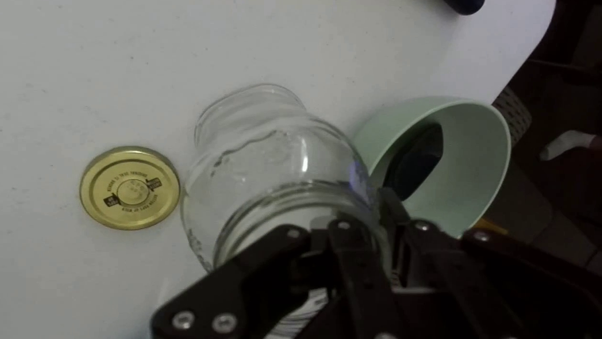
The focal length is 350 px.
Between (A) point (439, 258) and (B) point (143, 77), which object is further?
(B) point (143, 77)

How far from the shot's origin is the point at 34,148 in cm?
21.9

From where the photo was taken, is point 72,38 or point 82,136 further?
point 82,136

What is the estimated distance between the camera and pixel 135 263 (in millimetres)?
284

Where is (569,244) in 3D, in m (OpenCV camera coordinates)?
(1.440, 0.401, 1.879)

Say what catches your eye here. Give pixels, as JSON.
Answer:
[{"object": "jar", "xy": [278, 156]}]

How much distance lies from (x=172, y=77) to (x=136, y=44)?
0.090 ft

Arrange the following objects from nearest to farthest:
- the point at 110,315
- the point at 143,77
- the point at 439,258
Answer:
the point at 439,258
the point at 143,77
the point at 110,315

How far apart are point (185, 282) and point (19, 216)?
0.133m

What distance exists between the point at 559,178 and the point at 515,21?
201.1cm

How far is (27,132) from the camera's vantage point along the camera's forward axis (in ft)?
0.703

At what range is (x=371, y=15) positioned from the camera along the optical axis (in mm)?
266

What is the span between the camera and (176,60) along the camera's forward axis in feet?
0.748

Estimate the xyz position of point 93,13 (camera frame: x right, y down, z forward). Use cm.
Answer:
(-11.7, -8.8, 20.0)

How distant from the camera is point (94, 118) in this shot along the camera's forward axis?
22.5cm

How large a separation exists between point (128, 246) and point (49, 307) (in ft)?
0.248

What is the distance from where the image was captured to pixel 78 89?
214mm

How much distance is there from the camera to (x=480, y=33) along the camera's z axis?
31.5cm
